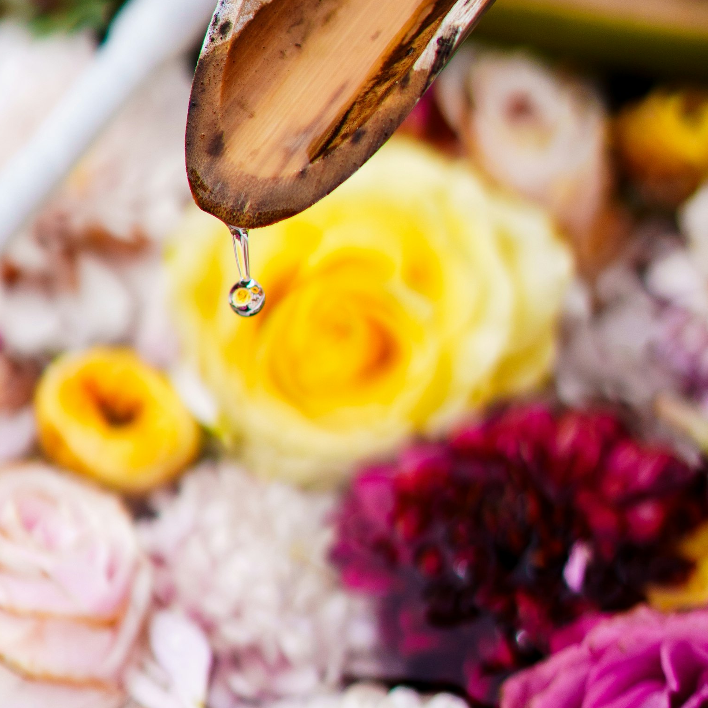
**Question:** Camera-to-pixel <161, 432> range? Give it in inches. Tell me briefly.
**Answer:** Pixel <161, 432> has a depth from the camera of 21.1 in.

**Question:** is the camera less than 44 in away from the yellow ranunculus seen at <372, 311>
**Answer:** Yes

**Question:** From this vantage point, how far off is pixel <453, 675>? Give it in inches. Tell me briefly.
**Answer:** Pixel <453, 675> is at a depth of 20.2 in.

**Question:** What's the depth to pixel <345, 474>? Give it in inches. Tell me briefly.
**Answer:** By my estimate, pixel <345, 474> is 20.9 in from the camera.

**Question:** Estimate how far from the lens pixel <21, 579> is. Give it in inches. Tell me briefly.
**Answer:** The z-distance from the camera to pixel <21, 579> is 19.4 in.

